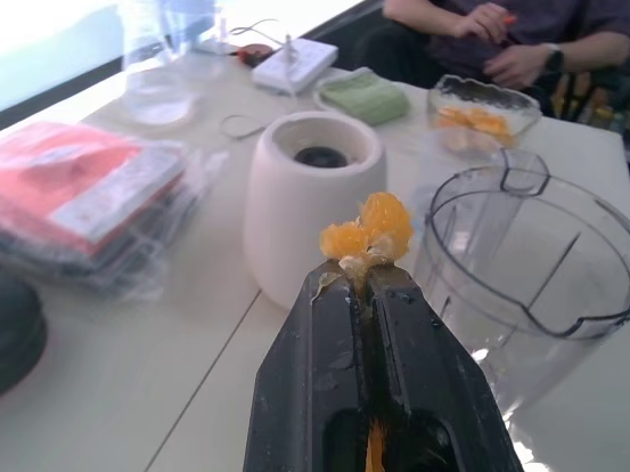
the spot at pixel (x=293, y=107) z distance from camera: 72.1cm
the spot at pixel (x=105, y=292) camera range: 41.5cm
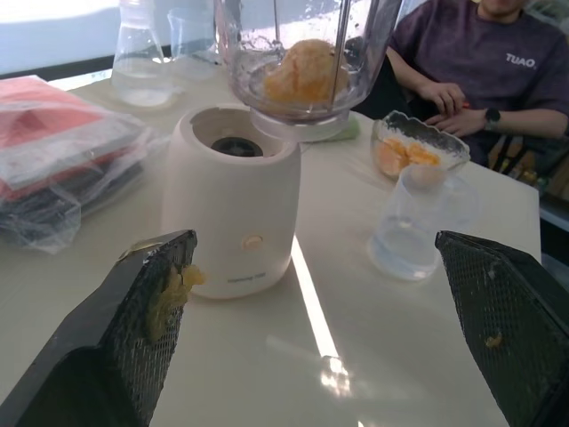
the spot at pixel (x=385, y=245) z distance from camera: 42.7cm
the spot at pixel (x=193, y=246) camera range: 9.8cm
